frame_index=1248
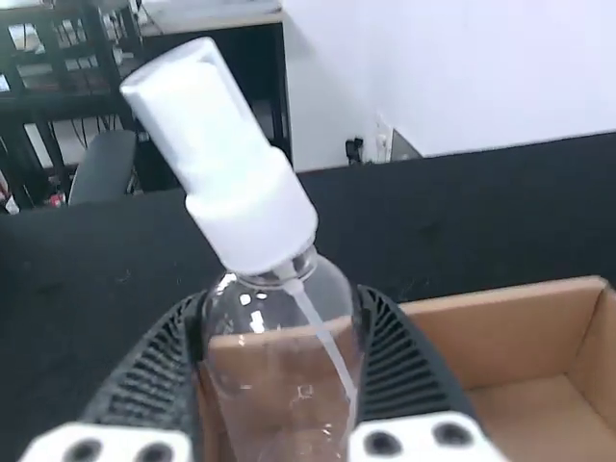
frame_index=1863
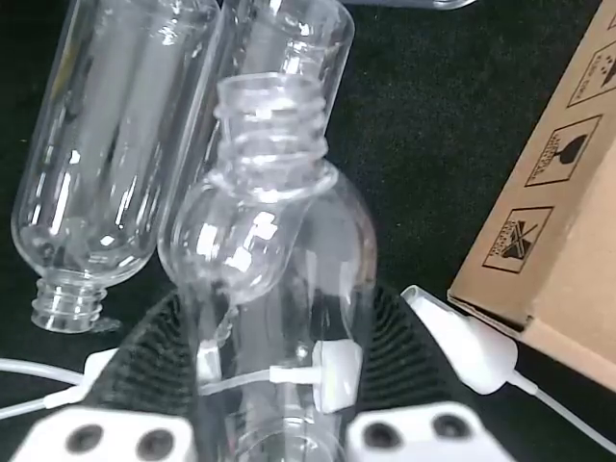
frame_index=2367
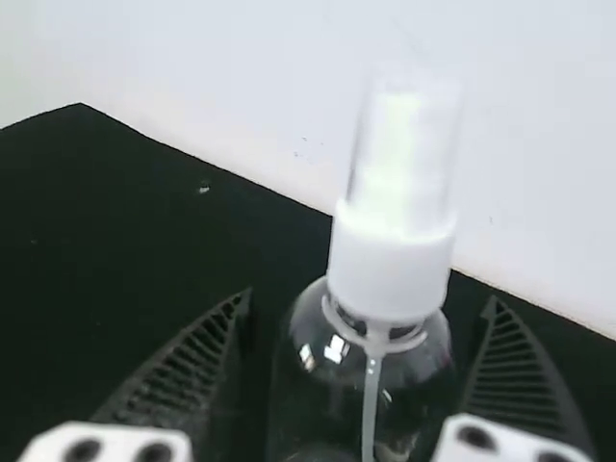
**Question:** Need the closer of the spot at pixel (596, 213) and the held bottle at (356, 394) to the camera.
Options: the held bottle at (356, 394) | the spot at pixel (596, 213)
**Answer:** the held bottle at (356, 394)

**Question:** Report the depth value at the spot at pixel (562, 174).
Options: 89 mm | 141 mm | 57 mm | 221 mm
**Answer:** 221 mm

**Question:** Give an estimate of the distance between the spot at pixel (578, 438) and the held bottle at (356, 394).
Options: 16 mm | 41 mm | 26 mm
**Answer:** 41 mm

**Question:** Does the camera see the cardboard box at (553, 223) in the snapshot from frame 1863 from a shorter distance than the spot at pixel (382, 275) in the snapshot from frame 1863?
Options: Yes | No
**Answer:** Yes

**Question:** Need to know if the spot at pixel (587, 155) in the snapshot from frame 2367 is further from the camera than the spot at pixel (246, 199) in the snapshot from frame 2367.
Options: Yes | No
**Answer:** No

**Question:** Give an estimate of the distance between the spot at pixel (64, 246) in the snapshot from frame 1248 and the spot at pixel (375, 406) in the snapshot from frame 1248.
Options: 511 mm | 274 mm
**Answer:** 274 mm

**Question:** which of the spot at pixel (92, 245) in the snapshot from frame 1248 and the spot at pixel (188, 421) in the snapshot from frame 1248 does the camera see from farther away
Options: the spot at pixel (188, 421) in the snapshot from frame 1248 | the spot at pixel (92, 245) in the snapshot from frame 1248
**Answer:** the spot at pixel (92, 245) in the snapshot from frame 1248

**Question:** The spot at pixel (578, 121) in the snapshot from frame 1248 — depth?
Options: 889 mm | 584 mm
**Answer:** 584 mm

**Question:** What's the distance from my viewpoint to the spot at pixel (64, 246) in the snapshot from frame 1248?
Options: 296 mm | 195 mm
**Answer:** 296 mm

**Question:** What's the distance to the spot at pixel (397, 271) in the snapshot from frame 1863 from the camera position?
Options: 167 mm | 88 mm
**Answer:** 167 mm

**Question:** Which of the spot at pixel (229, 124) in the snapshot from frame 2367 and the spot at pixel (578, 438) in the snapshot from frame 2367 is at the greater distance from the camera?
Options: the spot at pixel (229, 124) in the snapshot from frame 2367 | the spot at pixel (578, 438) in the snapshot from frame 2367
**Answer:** the spot at pixel (229, 124) in the snapshot from frame 2367

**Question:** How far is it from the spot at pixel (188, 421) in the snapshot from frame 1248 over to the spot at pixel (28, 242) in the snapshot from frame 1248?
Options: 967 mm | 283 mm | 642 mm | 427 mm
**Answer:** 283 mm

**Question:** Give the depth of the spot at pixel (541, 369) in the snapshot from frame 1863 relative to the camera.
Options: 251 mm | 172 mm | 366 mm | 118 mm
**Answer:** 172 mm

